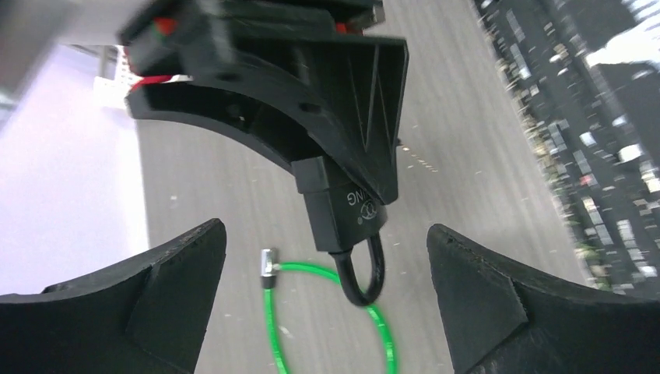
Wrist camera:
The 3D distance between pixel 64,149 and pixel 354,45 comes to 74 cm.
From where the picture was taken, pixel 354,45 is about 13 cm away.
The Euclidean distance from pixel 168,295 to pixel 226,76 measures 7 cm.
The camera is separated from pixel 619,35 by 31 cm.
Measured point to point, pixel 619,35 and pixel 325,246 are 35 cm apart.
